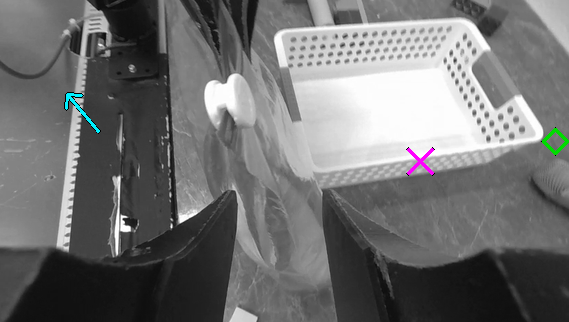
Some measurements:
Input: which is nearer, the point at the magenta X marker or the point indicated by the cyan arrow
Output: The point at the magenta X marker
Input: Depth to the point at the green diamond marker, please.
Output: 0.451 m
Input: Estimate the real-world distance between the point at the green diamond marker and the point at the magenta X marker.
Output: 0.283 m
